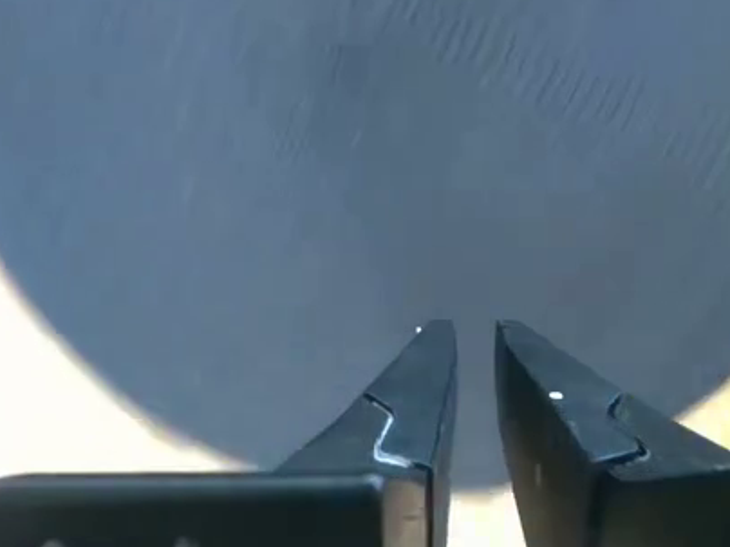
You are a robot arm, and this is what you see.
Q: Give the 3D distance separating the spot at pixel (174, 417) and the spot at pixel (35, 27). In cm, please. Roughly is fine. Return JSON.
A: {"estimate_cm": 17}
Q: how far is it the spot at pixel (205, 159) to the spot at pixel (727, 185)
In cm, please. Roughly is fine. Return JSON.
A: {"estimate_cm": 20}
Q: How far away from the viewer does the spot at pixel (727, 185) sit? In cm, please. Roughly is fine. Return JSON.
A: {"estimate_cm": 19}
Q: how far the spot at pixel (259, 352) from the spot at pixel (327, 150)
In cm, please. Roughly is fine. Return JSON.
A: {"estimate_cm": 9}
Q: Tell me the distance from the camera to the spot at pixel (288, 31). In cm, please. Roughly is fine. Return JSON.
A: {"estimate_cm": 23}
